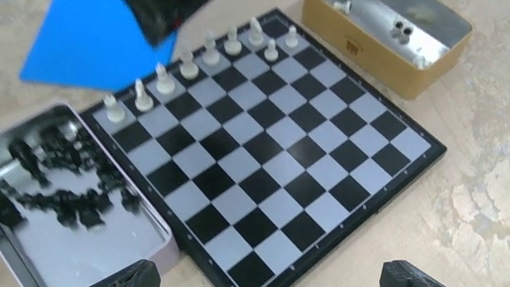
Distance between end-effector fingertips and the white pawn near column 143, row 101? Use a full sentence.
Measured from the fingertips, the white pawn near column 143, row 101 is 0.357 meters away.
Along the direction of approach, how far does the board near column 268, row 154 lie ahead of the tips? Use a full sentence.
Along the tool axis, the board sits beyond the tool tip by 0.247 meters.
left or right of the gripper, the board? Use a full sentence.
Aligning the TCP with the board requires a shift to the left.
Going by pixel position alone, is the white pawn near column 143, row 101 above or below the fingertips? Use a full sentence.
In the image, the white pawn near column 143, row 101 is above the fingertips.
